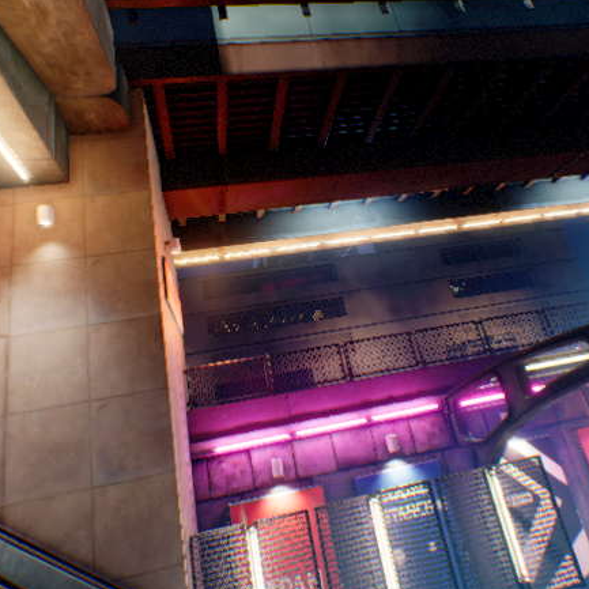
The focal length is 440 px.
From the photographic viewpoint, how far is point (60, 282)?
9.04 meters

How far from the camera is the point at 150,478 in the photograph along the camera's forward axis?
844 cm

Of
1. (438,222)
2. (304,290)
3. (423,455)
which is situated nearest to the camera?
(423,455)

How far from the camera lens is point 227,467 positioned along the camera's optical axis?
12631 millimetres

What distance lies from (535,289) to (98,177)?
39675 mm

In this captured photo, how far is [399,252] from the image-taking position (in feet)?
127

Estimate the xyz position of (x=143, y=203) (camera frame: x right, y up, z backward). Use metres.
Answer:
(-3.53, 2.16, -9.79)

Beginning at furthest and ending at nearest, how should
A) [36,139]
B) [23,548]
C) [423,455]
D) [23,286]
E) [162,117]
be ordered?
[423,455], [162,117], [23,286], [36,139], [23,548]

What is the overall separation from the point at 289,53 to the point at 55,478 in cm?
1160

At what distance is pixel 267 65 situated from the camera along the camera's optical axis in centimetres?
1149

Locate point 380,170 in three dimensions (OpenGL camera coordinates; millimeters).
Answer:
(3025, 4476, -15230)

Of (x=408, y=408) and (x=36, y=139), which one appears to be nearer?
(x=36, y=139)

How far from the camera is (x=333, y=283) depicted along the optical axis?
36.9 meters

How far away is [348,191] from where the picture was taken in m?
16.3

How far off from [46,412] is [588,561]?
14.8 metres

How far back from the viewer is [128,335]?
9.01 meters

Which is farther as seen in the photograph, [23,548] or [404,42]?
[404,42]

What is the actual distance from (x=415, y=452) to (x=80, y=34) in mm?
13420

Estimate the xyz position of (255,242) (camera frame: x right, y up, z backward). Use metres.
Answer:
(-1.82, 2.45, -19.58)

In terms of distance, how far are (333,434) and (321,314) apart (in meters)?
23.9

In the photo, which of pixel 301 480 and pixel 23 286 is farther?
pixel 301 480

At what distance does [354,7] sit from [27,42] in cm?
968

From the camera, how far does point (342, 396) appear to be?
13.7m
